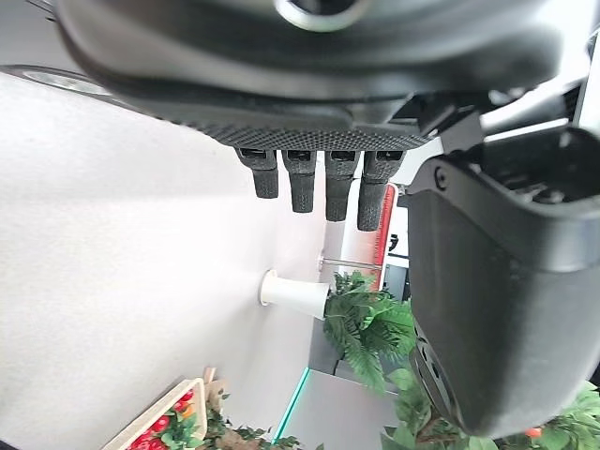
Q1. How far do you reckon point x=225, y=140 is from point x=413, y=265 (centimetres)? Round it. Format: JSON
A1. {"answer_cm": 7}

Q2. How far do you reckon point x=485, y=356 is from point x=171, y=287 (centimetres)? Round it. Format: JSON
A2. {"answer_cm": 126}

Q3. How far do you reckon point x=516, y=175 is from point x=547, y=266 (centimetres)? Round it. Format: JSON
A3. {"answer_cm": 2}

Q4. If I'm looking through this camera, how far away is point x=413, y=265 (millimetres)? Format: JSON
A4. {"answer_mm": 97}

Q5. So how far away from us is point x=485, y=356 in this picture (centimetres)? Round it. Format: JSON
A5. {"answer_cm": 7}

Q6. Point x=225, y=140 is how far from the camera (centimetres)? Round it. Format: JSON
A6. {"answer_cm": 8}

